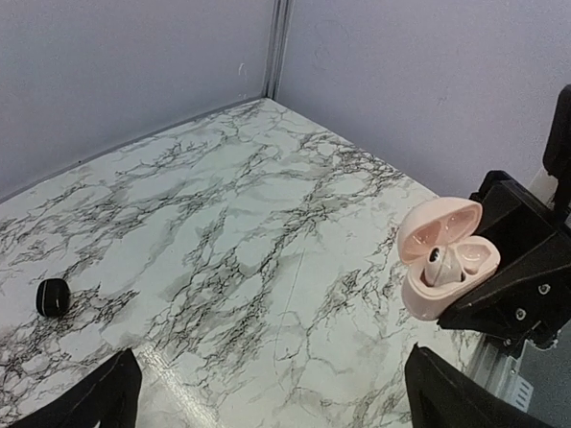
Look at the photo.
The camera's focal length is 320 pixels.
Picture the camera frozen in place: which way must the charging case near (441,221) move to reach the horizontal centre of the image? left
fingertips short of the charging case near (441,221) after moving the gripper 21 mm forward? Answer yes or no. yes
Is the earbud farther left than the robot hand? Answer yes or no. no
